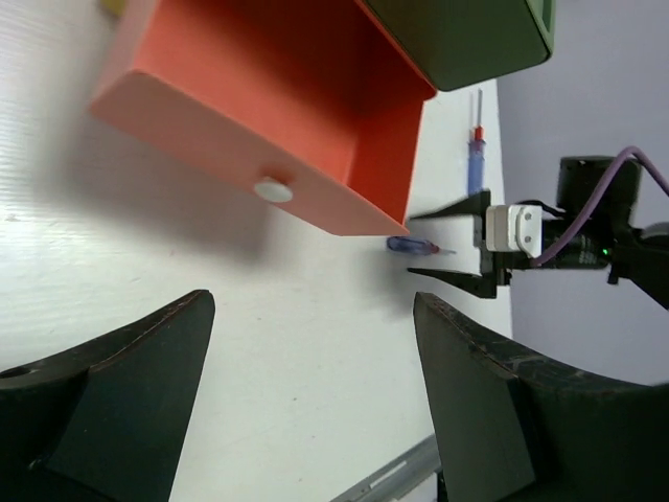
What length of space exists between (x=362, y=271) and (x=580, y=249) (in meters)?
0.223

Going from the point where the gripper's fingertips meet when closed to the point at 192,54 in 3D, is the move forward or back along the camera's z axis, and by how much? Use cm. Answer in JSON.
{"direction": "forward", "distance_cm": 8.1}

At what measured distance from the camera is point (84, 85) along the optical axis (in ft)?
0.842

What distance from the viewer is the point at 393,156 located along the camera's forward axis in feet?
0.963

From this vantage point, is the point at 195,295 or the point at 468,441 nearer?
the point at 468,441

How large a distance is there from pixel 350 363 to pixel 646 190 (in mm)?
623

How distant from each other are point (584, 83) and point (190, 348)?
0.876 meters

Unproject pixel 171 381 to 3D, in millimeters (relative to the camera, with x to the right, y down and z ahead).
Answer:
(-43, 35, 113)

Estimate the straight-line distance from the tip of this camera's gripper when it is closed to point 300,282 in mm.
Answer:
235

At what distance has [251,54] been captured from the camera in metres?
0.259

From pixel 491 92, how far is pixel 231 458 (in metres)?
0.742

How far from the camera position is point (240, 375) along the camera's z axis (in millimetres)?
331

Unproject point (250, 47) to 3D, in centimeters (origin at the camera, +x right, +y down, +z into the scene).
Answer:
(-4.8, -13.1, 25.8)

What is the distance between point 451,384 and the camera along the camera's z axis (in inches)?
4.09

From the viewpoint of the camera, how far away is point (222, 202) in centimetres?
32.7

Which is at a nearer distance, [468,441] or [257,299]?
[468,441]

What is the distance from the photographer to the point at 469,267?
652 mm

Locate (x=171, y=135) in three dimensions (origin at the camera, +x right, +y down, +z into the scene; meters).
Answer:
(-0.073, -0.056, 0.193)

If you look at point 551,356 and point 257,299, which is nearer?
point 257,299

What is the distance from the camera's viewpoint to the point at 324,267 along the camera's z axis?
16.11 inches

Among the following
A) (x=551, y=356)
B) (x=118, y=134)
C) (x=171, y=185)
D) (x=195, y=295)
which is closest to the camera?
(x=195, y=295)

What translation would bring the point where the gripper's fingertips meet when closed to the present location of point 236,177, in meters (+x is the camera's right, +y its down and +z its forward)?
(-0.045, -0.060, 0.080)

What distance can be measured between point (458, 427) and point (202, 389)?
0.249 m

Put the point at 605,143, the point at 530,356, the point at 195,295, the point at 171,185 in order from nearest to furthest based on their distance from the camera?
the point at 530,356, the point at 195,295, the point at 171,185, the point at 605,143

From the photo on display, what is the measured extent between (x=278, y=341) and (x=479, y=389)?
0.955ft

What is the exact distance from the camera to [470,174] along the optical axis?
0.663 m

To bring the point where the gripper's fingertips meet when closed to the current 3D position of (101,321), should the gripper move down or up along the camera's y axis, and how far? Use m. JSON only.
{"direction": "down", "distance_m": 0.025}
